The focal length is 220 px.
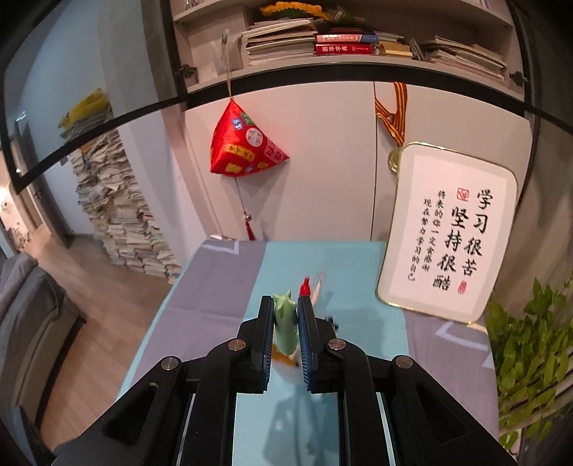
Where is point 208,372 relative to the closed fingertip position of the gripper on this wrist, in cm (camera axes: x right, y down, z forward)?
(-2.5, 0.4, -7.1)

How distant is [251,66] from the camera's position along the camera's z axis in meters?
0.441

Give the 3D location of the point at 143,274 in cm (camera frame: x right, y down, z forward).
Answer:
(-93.7, 19.7, 123.5)

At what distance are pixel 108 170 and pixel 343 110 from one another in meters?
1.011

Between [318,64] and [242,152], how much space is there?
0.925 feet

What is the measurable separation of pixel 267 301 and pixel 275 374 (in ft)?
0.671

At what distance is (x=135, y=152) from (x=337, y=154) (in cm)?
62.0

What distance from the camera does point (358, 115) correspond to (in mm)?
430

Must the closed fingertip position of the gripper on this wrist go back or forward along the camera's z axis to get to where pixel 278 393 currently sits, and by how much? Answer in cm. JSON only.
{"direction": "forward", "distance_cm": 10.8}

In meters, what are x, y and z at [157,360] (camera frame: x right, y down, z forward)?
(-0.208, 0.189, 0.280)

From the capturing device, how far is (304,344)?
0.082 metres

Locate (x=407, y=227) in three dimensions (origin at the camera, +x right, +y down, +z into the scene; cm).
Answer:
(16.8, -2.3, 26.9)

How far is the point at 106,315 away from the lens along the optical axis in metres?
1.000

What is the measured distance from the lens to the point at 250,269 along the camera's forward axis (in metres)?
0.416

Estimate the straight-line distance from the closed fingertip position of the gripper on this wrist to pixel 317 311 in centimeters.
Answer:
21.2

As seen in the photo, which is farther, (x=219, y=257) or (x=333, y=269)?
(x=219, y=257)

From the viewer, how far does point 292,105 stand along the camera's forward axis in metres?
0.451

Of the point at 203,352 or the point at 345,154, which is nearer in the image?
the point at 203,352

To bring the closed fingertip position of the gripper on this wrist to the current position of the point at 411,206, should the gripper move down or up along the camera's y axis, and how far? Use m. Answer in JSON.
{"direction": "up", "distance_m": 0.088}

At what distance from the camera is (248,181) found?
620mm

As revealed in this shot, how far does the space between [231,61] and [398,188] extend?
0.528 metres

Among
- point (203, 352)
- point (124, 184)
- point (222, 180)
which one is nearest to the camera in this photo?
point (203, 352)

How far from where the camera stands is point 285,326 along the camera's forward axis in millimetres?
117

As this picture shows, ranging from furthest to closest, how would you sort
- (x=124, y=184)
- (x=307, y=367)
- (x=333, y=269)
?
(x=124, y=184)
(x=333, y=269)
(x=307, y=367)

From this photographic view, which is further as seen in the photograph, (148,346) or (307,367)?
(148,346)

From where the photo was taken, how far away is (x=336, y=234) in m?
0.676

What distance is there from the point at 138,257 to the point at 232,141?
1.116m
